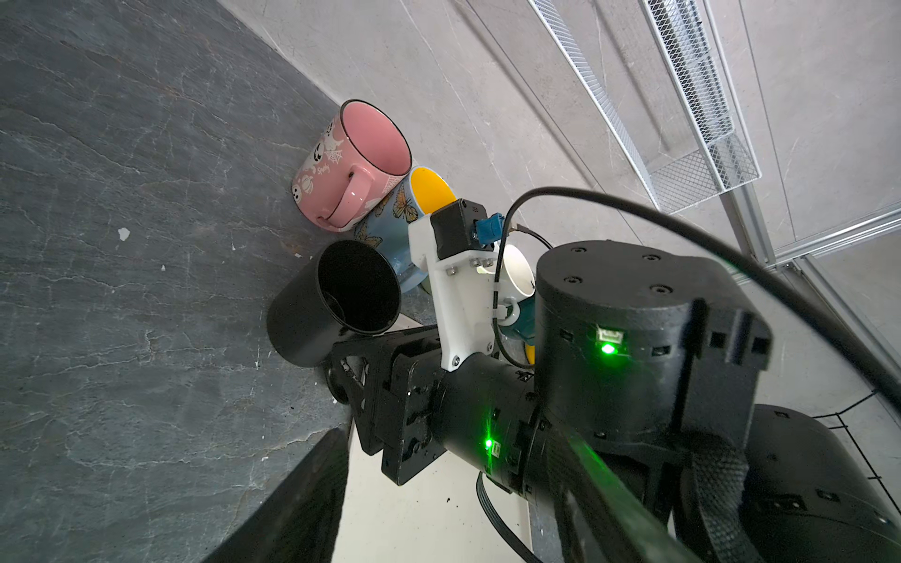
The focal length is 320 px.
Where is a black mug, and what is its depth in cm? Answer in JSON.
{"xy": [314, 321], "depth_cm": 24.0}
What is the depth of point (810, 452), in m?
0.117
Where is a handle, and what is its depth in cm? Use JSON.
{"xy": [348, 208], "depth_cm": 31.5}
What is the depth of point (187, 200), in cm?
28.1
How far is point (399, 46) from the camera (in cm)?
46.4
